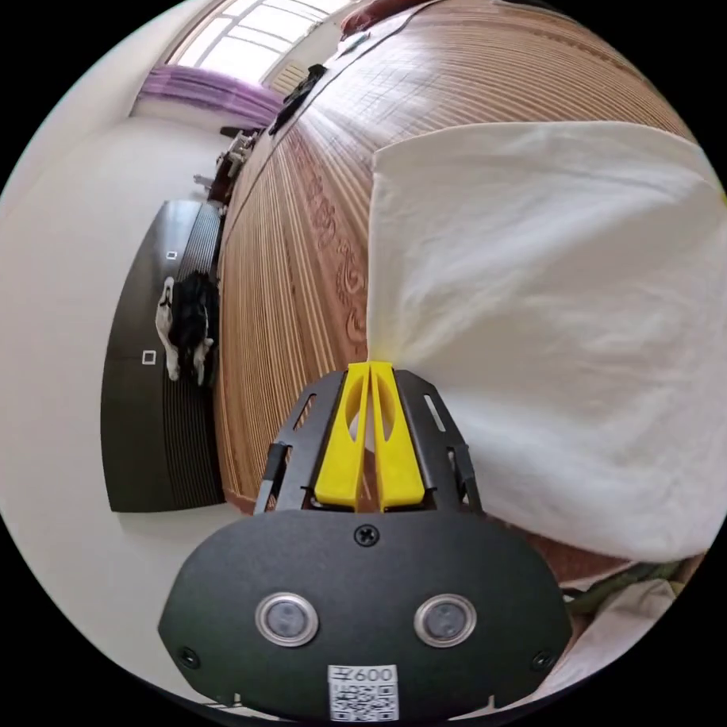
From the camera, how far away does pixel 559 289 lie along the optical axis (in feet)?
0.36

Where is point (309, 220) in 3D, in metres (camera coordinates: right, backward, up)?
(-0.095, -0.338, 0.249)

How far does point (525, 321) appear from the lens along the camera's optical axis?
4.98 inches

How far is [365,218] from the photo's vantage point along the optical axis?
23.7 cm

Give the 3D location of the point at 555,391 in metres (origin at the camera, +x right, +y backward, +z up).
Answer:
(0.125, -0.113, -0.018)

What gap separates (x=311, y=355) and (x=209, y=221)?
2104 millimetres

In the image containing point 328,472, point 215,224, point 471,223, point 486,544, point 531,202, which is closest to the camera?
point 486,544

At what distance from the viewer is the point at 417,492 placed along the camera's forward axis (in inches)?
2.50

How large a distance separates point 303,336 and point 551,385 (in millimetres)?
300

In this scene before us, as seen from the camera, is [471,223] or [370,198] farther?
[370,198]

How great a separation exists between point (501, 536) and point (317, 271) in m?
0.33

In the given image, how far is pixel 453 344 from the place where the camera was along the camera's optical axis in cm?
16.4

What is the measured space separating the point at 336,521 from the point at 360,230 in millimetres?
278

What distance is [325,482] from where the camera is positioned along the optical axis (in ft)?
0.22

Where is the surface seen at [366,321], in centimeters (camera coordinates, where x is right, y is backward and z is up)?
(0.3, -23.1, 4.4)

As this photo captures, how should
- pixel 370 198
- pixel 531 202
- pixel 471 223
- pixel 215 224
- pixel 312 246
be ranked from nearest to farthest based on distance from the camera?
pixel 531 202 < pixel 471 223 < pixel 370 198 < pixel 312 246 < pixel 215 224

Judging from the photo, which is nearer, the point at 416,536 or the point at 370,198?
the point at 416,536

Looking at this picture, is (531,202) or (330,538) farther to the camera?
(531,202)

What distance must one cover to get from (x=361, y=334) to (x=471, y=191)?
0.579ft

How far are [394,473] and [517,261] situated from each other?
15.6 centimetres

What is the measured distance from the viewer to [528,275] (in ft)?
0.40

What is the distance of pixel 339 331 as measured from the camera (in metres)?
0.26

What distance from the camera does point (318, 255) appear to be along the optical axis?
0.31 metres
